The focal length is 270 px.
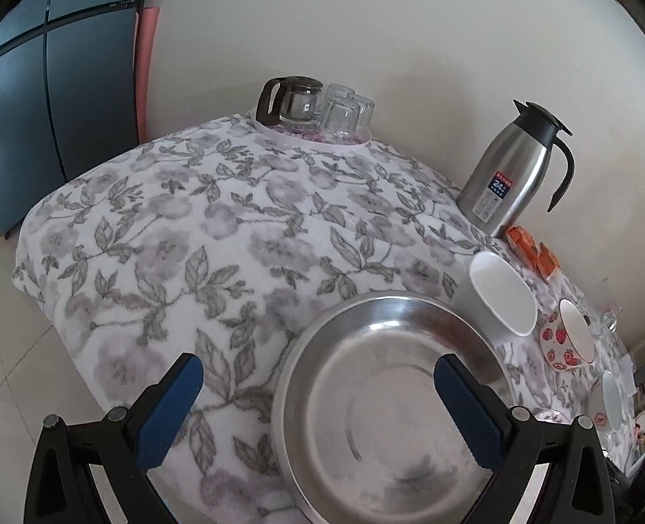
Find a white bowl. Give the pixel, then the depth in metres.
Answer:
[502,298], 0.302 metres

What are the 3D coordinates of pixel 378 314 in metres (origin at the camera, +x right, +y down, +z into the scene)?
(0.052, 0.048, 0.246)

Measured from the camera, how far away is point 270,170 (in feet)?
1.299

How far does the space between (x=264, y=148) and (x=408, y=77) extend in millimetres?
386

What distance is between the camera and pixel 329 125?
1.623ft

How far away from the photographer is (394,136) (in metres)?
0.606

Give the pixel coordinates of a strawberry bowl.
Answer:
(569, 338)

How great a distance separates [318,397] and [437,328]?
5.51 inches

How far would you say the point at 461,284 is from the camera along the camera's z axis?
0.889ft

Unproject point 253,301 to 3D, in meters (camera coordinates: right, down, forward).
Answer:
(-0.064, 0.036, 0.243)

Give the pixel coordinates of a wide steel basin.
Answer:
(389, 421)

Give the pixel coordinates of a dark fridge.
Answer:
[29, 91]

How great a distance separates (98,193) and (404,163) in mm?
577

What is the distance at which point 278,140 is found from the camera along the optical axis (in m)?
0.478

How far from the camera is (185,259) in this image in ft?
0.830

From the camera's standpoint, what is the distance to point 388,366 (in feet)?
0.761

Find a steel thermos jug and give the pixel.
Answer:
(514, 172)

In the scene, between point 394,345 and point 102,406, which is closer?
point 102,406

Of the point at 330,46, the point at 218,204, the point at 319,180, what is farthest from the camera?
the point at 330,46

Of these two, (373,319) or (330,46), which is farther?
(330,46)

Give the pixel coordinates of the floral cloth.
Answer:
(212, 220)

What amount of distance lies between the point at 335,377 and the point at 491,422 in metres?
0.167

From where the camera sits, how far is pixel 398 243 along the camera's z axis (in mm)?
350
